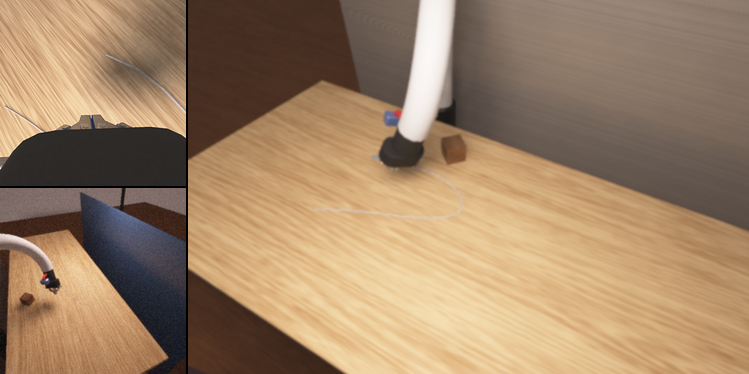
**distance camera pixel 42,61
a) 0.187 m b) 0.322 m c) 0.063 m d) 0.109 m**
a)

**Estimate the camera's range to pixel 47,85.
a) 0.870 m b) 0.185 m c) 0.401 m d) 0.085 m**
b)

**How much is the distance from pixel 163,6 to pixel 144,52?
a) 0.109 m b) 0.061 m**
b)

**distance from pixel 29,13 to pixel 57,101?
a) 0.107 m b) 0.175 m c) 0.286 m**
b)

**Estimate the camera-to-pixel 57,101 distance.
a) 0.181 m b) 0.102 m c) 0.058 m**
a)

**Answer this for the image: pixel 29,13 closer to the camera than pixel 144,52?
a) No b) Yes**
a)

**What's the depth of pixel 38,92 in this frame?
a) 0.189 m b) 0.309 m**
a)

